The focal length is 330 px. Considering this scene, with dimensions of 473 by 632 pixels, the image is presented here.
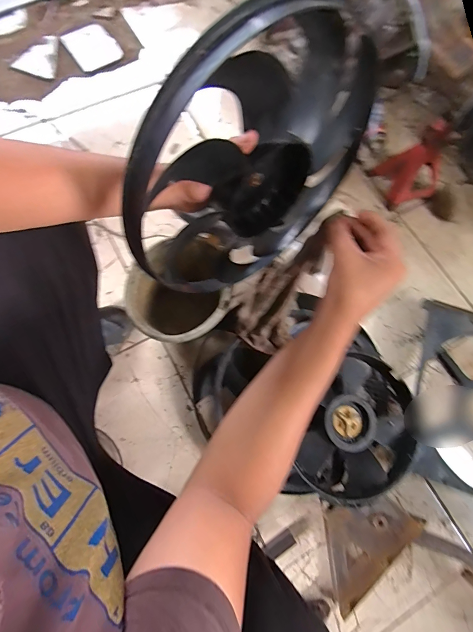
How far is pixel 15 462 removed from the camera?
0.281 m

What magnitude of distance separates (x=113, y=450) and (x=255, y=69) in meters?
0.751

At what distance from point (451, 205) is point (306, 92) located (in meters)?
0.811

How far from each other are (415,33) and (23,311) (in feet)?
3.049

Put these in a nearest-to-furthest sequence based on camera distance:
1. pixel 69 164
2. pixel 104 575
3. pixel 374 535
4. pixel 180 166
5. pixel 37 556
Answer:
pixel 37 556 → pixel 104 575 → pixel 180 166 → pixel 69 164 → pixel 374 535

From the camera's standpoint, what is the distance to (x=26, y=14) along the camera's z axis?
1111 mm

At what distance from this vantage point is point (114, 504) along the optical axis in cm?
46.7

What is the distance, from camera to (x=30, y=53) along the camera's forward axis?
1.048 meters

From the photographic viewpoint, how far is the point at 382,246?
365 millimetres

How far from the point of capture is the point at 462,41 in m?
0.654

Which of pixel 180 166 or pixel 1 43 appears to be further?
pixel 1 43

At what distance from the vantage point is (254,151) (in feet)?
1.179

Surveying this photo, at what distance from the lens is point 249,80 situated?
30.3 cm

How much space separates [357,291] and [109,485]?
440 millimetres

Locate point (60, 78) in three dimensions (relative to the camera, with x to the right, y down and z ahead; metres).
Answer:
(-0.570, -0.767, 1.053)

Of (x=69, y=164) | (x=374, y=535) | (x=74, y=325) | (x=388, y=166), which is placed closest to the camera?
(x=69, y=164)

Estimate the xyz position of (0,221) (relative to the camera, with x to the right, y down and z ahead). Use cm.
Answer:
(-25.2, -10.1, 34.7)

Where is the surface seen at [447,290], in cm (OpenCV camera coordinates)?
(60.1, -7.4, 92.8)

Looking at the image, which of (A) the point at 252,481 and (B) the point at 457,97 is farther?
(B) the point at 457,97

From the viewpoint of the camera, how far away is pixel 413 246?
3.170 ft

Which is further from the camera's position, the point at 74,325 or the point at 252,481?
the point at 74,325

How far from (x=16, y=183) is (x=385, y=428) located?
78.6cm

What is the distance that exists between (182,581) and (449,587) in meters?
0.764
